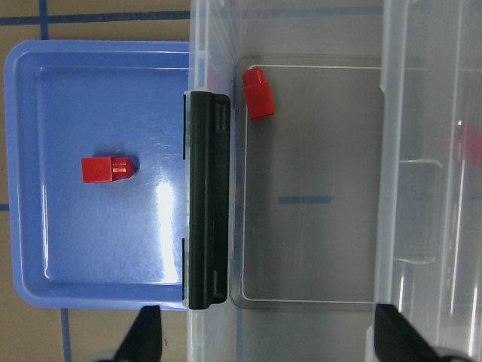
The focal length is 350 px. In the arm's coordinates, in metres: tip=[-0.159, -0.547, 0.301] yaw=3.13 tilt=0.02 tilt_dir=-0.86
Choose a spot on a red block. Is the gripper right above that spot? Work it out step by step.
Red block: at (108, 169)
Going straight down, the gripper lands at: (256, 206)
Error right in the picture ≈ -0.182 m
Error up in the picture ≈ 0.052 m
Picture right, in the arm's axes = (cos(yaw), sin(yaw)) = (cos(3.13), sin(3.13)) = (-1.000, 0.012)
Picture up, in the arm's axes = (-sin(yaw), cos(yaw)) = (-0.012, -1.000)
Move = error right × picture right + error up × picture up = -0.182 × (-1.000, 0.012) + 0.052 × (-0.012, -1.000) = (0.181, -0.054) m
New position = tip + move = (-0.159, -0.547) + (0.181, -0.054) = (0.022, -0.601) m
Distance to move = √(0.181² + (-0.054)²) = 0.189 m
Lined up (within 0.02 m)? 0.189 ≥ 0.02, so no
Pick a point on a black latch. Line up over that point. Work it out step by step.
Black latch: at (209, 116)
Going straight down, the gripper lands at: (256, 206)
Error right in the picture ≈ -0.040 m
Error up in the picture ≈ 0.101 m
Picture right, in the arm's axes = (cos(yaw), sin(yaw)) = (cos(3.13), sin(3.13)) = (-1.000, 0.012)
Picture up, in the arm's axes = (-sin(yaw), cos(yaw)) = (-0.012, -1.000)
Move = error right × picture right + error up × picture up = -0.040 × (-1.000, 0.012) + 0.101 × (-0.012, -1.000) = (0.039, -0.101) m
New position = tip + move = (-0.159, -0.547) + (0.039, -0.101) = (-0.120, -0.648) m
Distance to move = √(0.039² + (-0.101)²) = 0.108 m
Lined up to begin with (within 0.02 m)? 0.108 ≥ 0.02, so no
